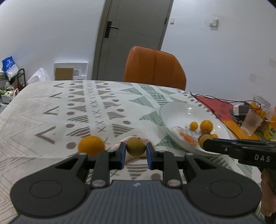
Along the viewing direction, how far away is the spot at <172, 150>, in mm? 243 mm.
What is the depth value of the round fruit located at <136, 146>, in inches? 5.5 in.
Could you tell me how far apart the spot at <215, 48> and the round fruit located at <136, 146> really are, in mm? 1167 mm.
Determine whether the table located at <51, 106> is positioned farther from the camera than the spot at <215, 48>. Nope.
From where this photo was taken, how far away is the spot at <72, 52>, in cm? 131.1 cm.
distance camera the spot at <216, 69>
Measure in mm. 890 mm.
